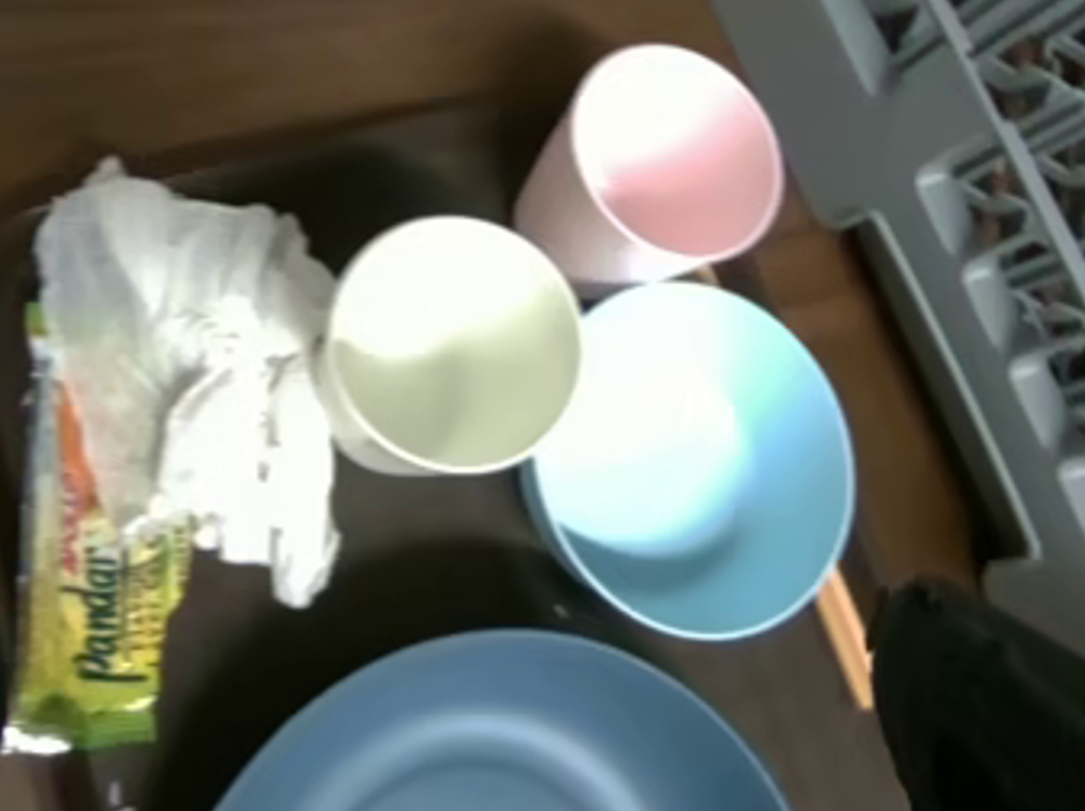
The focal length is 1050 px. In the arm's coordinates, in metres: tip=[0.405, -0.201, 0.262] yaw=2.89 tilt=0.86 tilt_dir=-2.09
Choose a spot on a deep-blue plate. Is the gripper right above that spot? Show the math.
Deep-blue plate: pixel (507, 735)
Where the gripper would land: (182, 650)
Error right in the image ≈ 0.105 m
Error up in the image ≈ -0.025 m
Image right, in the arm's axes = (cos(yaw), sin(yaw)) = (cos(2.89), sin(2.89)) = (-0.969, 0.249)
Image up, in the arm's axes = (-sin(yaw), cos(yaw)) = (-0.249, -0.969)
Move = error right × image right + error up × image up = 0.105 × (-0.969, 0.249) + (-0.025) × (-0.249, -0.969) = (-0.096, 0.050) m
Target = tip + move = (0.405, -0.201) + (-0.096, 0.050) = (0.309, -0.151) m
Distance to move = √((-0.096)² + 0.050²) = 0.108 m
Lined up (within 0.02 m)? 0.108 ≥ 0.02, so no
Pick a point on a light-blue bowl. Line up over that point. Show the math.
Light-blue bowl: pixel (693, 468)
Where the gripper would land: (182, 650)
Error right in the image ≈ 0.183 m
Error up in the image ≈ 0.067 m
Image right, in the arm's axes = (cos(yaw), sin(yaw)) = (cos(2.89), sin(2.89)) = (-0.969, 0.249)
Image up, in the arm's axes = (-sin(yaw), cos(yaw)) = (-0.249, -0.969)
Move = error right × image right + error up × image up = 0.183 × (-0.969, 0.249) + 0.067 × (-0.249, -0.969) = (-0.194, -0.019) m
Target = tip + move = (0.405, -0.201) + (-0.194, -0.019) = (0.211, -0.220) m
Distance to move = √((-0.194)² + (-0.019)²) = 0.195 m
Lined up to begin with (within 0.02 m)? 0.195 ≥ 0.02, so no
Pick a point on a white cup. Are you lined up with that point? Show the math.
White cup: pixel (449, 355)
Where the gripper would land: (182, 650)
Error right in the image ≈ 0.066 m
Error up in the image ≈ 0.084 m
Image right, in the arm's axes = (cos(yaw), sin(yaw)) = (cos(2.89), sin(2.89)) = (-0.969, 0.249)
Image up, in the arm's axes = (-sin(yaw), cos(yaw)) = (-0.249, -0.969)
Move = error right × image right + error up × image up = 0.066 × (-0.969, 0.249) + 0.084 × (-0.249, -0.969) = (-0.085, -0.065) m
Target = tip + move = (0.405, -0.201) + (-0.085, -0.065) = (0.320, -0.266) m
Distance to move = √((-0.085)² + (-0.065)²) = 0.107 m
Lined up (within 0.02 m)? 0.107 ≥ 0.02, so no
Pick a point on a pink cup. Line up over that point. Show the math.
Pink cup: pixel (651, 197)
Where the gripper would land: (182, 650)
Error right in the image ≈ 0.151 m
Error up in the image ≈ 0.159 m
Image right, in the arm's axes = (cos(yaw), sin(yaw)) = (cos(2.89), sin(2.89)) = (-0.969, 0.249)
Image up, in the arm's axes = (-sin(yaw), cos(yaw)) = (-0.249, -0.969)
Move = error right × image right + error up × image up = 0.151 × (-0.969, 0.249) + 0.159 × (-0.249, -0.969) = (-0.186, -0.116) m
Target = tip + move = (0.405, -0.201) + (-0.186, -0.116) = (0.219, -0.317) m
Distance to move = √((-0.186)² + (-0.116)²) = 0.219 m
Lined up to begin with (within 0.02 m)? 0.219 ≥ 0.02, so no
